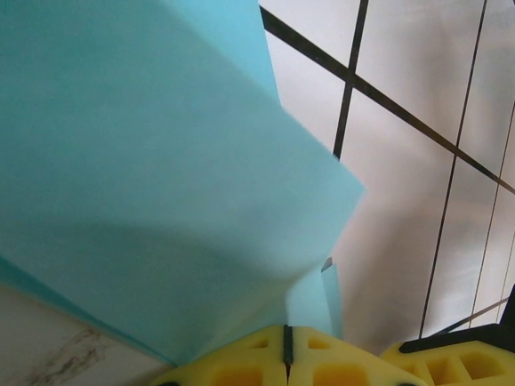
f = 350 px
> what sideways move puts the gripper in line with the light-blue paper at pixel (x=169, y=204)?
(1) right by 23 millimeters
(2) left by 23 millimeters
2
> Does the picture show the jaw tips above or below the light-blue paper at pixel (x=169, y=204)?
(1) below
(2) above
1
